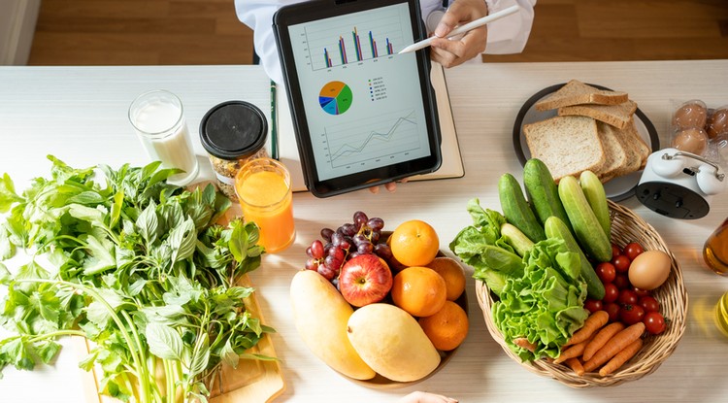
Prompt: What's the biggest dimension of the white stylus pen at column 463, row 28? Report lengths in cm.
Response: Around 17.6 cm, longest side.

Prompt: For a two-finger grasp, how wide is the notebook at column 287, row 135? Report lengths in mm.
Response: Roughly 267 mm.

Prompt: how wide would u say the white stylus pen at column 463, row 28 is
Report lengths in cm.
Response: Around 1.0 cm across.

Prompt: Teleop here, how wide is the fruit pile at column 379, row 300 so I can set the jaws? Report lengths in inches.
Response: Maybe 8.9 in.

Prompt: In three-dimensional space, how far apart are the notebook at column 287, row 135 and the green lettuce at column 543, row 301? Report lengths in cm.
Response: They're about 47.4 cm apart.

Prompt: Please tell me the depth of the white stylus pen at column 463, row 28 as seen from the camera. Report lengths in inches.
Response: That's 50.5 in.

